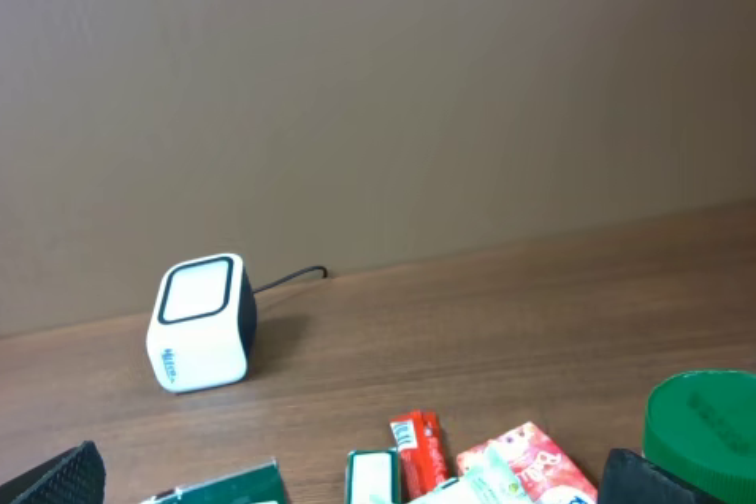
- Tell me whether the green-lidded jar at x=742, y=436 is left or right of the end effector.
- Going by the photo, right.
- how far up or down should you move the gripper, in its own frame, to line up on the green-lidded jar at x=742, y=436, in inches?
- Move the gripper 2.0 inches down.
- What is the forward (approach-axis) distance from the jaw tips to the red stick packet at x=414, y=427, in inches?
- 8.3 inches from the fingertips.
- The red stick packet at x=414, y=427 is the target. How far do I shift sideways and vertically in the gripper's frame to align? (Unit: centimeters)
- The gripper should go 4.2 centimeters right and 16.6 centimeters down.
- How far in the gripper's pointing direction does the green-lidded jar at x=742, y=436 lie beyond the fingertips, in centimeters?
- Approx. 6.9 centimeters.
